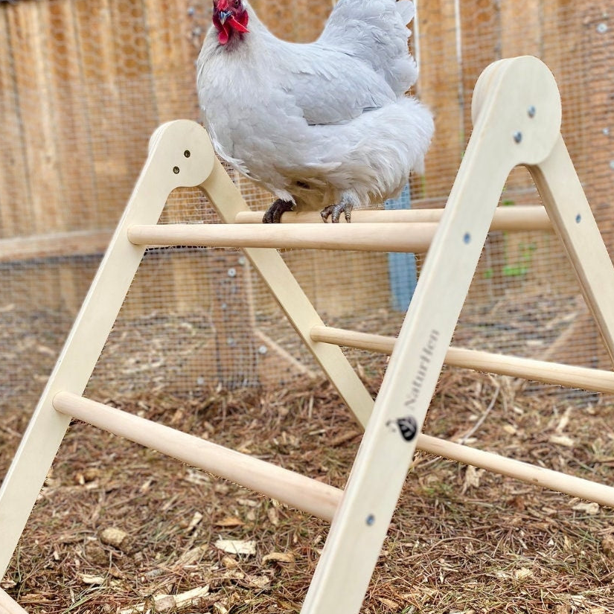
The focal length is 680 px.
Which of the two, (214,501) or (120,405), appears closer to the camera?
(214,501)

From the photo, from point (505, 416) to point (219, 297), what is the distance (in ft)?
3.15

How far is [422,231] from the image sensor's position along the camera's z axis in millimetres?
733

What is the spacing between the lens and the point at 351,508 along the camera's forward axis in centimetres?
65

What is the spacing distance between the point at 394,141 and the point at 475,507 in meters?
0.83

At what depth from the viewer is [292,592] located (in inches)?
50.2

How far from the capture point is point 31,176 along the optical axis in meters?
2.49

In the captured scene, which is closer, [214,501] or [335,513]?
[335,513]

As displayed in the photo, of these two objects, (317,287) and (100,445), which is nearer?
(100,445)

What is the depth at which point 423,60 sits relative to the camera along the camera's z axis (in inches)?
87.4

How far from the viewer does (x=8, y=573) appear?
1.34m

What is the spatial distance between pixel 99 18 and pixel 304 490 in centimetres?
211

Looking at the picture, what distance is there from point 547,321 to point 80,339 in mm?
1639

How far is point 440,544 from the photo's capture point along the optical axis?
1398 mm

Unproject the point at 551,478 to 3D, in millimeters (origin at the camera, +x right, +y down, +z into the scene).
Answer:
(425, 298, 1200)

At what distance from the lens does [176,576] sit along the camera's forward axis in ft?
4.42

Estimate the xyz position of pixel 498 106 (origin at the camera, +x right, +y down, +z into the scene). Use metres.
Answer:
(0.20, -0.21, 0.73)

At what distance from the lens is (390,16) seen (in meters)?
1.45

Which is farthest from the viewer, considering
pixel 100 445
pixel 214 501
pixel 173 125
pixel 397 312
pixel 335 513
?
pixel 397 312

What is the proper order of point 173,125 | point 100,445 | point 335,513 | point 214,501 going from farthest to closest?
1. point 100,445
2. point 214,501
3. point 173,125
4. point 335,513

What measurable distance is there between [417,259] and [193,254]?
80 centimetres

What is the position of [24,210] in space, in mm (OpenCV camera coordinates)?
(-1061, -364, 2524)

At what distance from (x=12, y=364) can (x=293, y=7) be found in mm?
1603
